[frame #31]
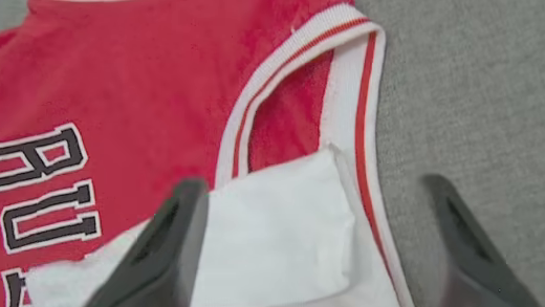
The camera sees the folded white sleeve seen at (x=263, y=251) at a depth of 7.0 in.
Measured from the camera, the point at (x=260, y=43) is 8.3 in away.
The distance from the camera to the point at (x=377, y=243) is 6.9 in.
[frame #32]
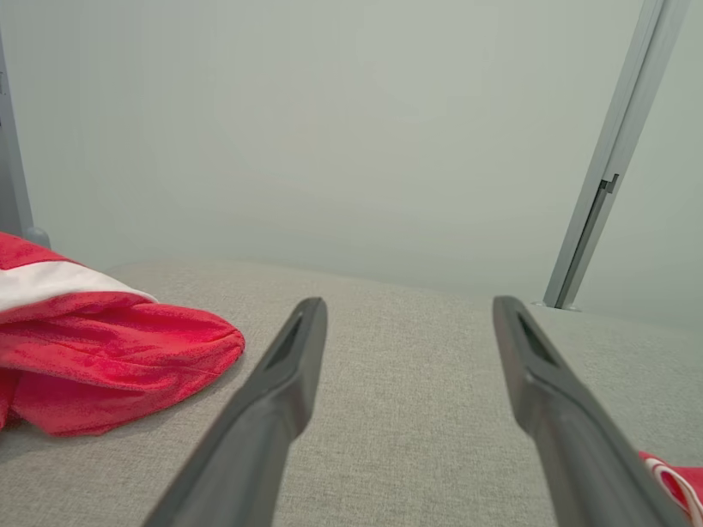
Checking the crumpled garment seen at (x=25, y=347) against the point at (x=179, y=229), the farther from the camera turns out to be the point at (x=179, y=229).
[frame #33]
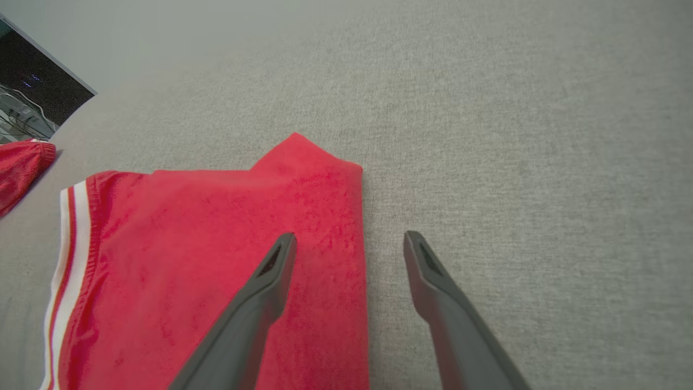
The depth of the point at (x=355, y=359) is 4.3 in.
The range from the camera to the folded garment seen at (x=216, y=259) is 5.3 in.
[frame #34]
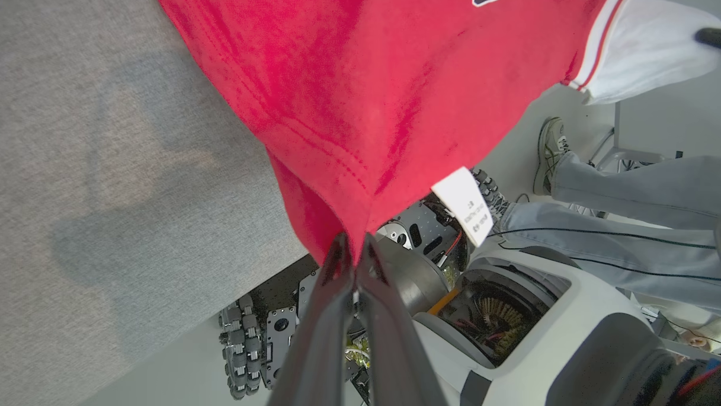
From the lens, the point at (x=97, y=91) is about 5.7 in away.
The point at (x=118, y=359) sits 7.7 in from the camera.
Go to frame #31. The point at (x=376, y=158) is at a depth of 7.4 in.
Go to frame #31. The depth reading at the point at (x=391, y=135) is 7.4 in.
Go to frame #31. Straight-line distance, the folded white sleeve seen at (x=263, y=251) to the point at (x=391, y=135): 2.5 in.
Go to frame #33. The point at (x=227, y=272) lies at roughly 5.2 in from the camera.
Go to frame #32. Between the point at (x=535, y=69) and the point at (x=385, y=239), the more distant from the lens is the point at (x=385, y=239).
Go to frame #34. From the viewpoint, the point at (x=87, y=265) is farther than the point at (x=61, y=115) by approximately 1.0 in.
